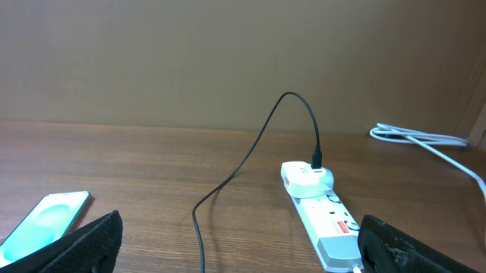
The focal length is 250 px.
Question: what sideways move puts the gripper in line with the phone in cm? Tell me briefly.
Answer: 26.2 cm to the left, roughly.

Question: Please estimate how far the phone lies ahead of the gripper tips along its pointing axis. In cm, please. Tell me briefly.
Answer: Roughly 17.5 cm.

